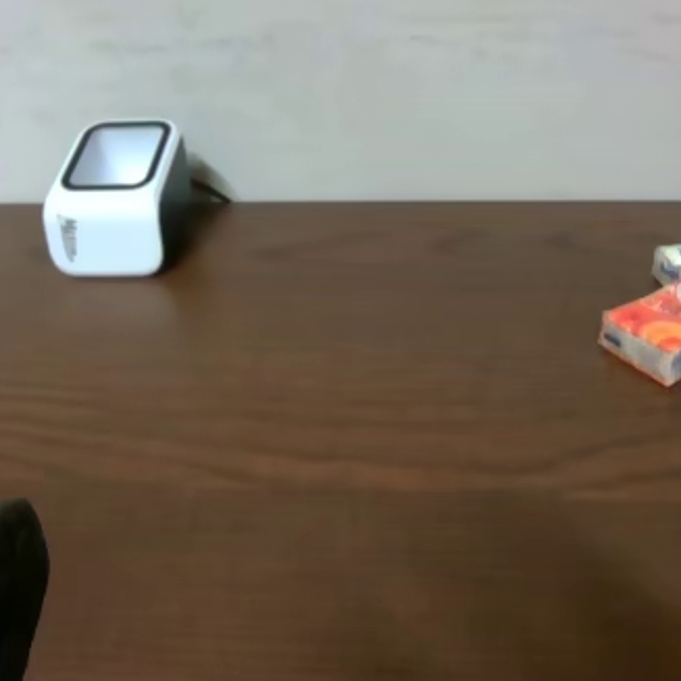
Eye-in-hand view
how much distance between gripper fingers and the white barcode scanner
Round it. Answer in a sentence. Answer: The distance separating the white barcode scanner from the fingertips is 44 cm.
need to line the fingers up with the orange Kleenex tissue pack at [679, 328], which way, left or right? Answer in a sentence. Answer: Measured against the claw, the orange Kleenex tissue pack at [679, 328] lies right.
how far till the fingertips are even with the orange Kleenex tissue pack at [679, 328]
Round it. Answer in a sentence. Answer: Only counting the approach direction, the orange Kleenex tissue pack at [679, 328] is forward of the fingertip plane by 27 cm.
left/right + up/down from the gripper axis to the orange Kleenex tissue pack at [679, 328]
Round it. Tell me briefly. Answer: Go 17 cm to the right and 10 cm down.
